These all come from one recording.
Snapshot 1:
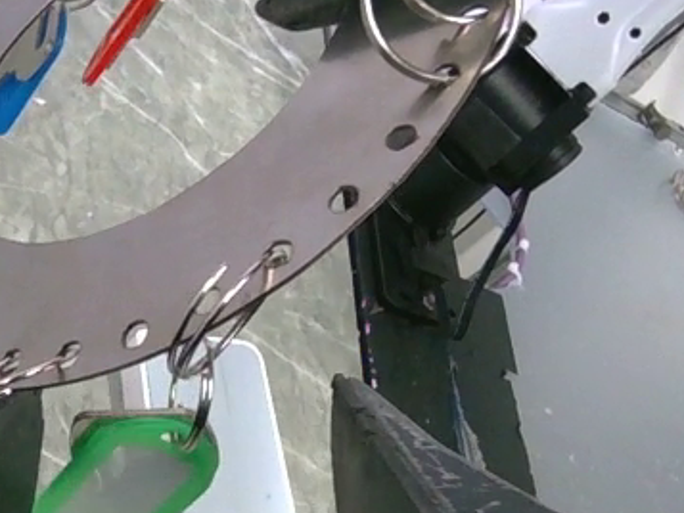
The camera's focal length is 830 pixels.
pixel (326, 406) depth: 45.6 centimeters
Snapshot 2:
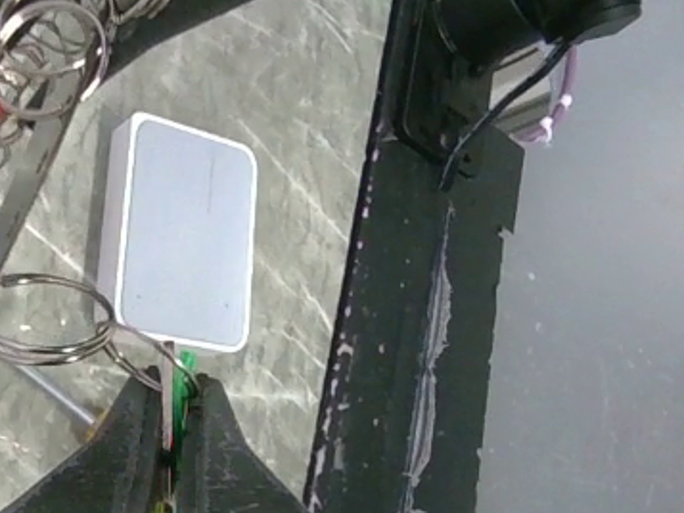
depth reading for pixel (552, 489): 54.0 centimeters
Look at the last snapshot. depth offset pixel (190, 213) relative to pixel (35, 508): 29.7 centimeters
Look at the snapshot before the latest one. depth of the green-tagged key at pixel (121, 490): 13.2 centimeters
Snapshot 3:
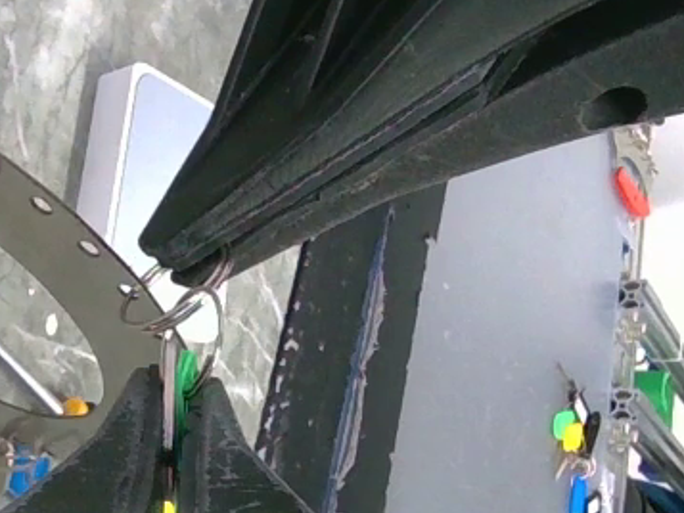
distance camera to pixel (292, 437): 42.4 centimeters
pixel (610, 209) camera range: 89.4 centimeters
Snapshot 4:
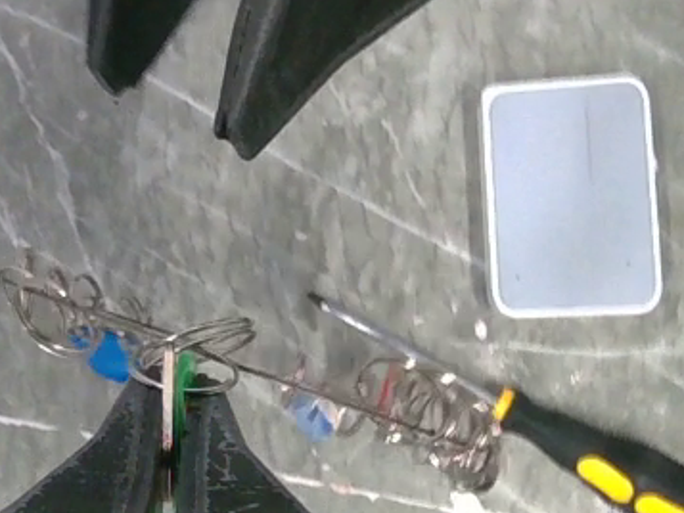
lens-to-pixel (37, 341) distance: 40.3 centimeters
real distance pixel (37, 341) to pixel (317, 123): 17.8 centimeters
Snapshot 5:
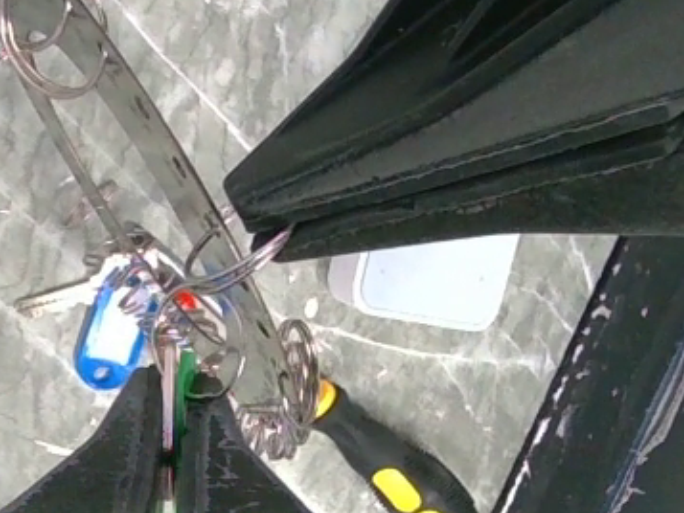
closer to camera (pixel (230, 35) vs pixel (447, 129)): pixel (447, 129)
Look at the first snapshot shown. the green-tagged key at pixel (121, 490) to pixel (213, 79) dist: 46.4 centimeters
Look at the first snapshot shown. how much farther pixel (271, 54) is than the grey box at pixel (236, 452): 24.6 centimeters
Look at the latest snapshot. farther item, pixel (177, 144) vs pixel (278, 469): pixel (278, 469)
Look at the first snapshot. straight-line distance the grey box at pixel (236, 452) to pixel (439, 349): 19.8 centimeters
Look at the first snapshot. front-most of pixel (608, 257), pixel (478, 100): pixel (478, 100)
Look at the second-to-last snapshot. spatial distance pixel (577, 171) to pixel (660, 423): 11.8 centimeters
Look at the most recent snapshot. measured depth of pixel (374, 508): 36.8 centimeters
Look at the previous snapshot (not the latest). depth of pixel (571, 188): 37.9 centimeters
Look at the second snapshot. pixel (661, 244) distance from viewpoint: 69.0 centimeters
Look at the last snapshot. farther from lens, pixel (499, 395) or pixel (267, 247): pixel (499, 395)
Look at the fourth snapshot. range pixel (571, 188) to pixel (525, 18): 9.0 centimeters
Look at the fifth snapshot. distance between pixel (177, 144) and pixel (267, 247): 16.9 centimeters
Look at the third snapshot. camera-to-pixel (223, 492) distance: 8.9 centimeters
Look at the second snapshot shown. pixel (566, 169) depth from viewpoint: 62.3 centimeters
